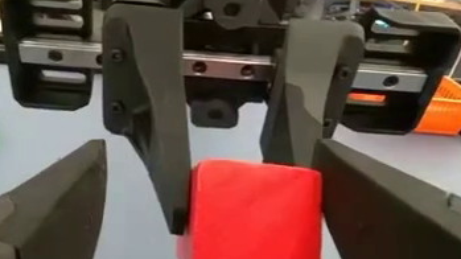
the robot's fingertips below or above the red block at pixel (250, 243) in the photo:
above
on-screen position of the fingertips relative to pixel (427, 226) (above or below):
above
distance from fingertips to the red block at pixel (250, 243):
1 inch
